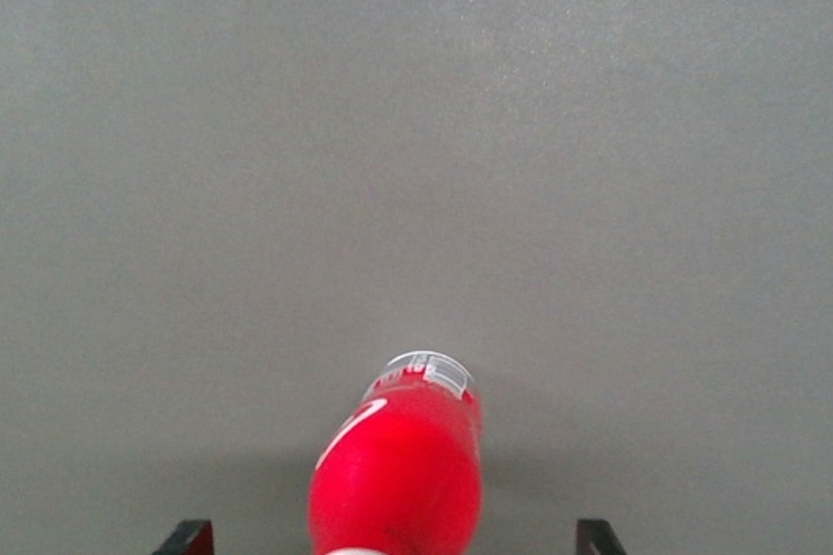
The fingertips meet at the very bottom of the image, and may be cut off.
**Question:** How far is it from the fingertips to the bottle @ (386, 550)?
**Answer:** Looks like 2.8 centimetres.

